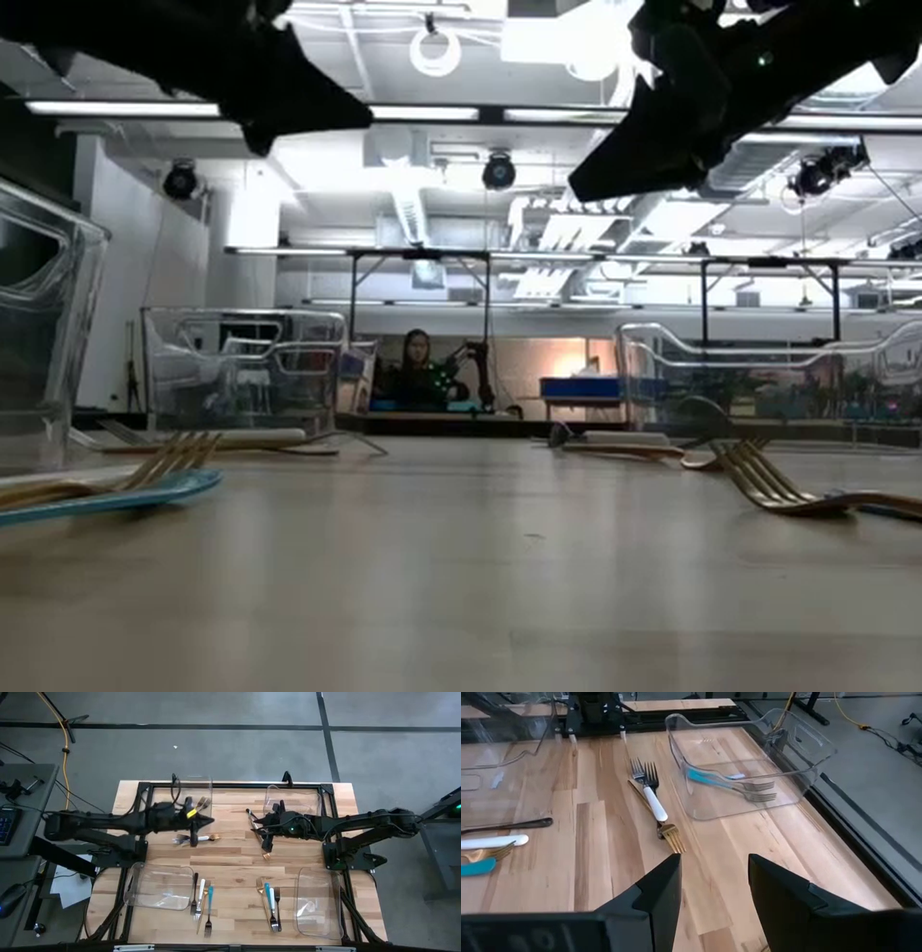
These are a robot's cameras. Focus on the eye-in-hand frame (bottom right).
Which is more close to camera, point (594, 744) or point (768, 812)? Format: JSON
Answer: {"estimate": "point (768, 812)"}
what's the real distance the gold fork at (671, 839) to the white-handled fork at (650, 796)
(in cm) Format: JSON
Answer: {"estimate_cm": 9.1}
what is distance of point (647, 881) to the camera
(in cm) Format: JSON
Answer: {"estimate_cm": 7.5}
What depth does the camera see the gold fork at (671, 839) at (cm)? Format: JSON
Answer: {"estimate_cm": 34.6}
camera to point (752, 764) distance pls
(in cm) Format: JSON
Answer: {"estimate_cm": 50.9}
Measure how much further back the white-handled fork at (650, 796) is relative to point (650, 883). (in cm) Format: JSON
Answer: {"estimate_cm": 31.8}
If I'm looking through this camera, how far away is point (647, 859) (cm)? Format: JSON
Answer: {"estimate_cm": 32.6}
